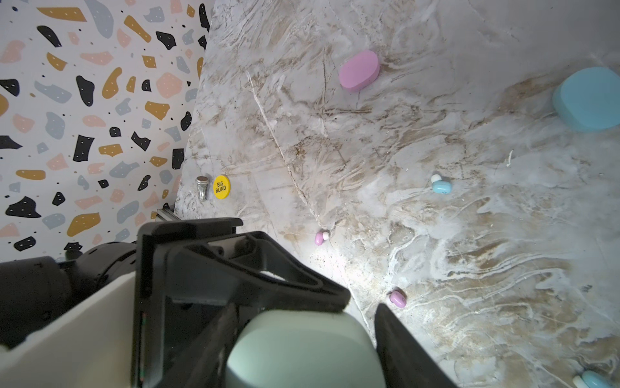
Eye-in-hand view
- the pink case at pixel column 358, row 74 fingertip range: 320 millimeters
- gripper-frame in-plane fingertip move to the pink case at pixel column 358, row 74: 75 millimeters right and 90 millimeters up
